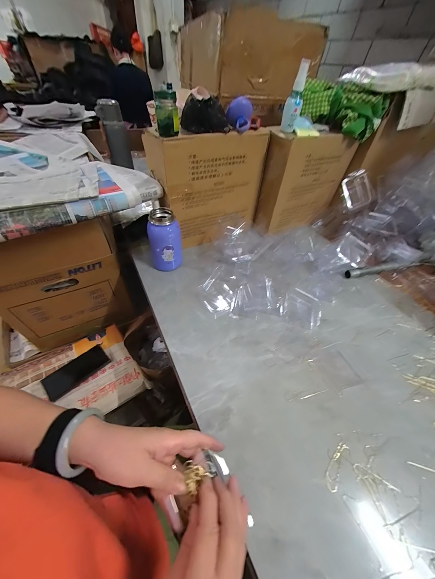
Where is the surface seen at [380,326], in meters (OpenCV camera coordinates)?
(0.371, 0.084, 0.474)

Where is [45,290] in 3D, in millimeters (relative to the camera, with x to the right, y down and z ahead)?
(-471, 4, 571)

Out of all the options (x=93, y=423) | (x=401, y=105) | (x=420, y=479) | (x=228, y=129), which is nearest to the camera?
(x=93, y=423)

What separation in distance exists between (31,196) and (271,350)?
58.9cm

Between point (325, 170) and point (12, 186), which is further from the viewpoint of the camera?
point (325, 170)

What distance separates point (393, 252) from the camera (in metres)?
0.630

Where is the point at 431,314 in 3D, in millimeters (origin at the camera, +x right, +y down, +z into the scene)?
(522, 60, 509)

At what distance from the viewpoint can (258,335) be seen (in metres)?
0.429

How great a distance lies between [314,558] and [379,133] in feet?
2.853

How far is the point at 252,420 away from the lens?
0.324 meters

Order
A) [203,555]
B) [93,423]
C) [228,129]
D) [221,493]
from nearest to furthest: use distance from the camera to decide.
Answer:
[203,555]
[221,493]
[93,423]
[228,129]

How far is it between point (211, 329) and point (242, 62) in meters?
0.737

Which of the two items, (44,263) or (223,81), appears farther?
(223,81)

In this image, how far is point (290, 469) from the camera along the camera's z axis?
28.6cm

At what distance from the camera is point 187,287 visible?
0.508 meters

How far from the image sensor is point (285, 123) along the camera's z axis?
0.513m

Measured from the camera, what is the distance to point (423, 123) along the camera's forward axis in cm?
59.0

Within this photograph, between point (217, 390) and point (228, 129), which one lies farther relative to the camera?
point (228, 129)

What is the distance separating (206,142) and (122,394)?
26.65 inches

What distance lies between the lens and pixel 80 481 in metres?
0.242

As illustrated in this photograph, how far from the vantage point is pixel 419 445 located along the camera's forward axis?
320mm

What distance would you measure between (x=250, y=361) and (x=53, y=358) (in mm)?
617

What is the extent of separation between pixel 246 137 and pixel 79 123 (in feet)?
3.211
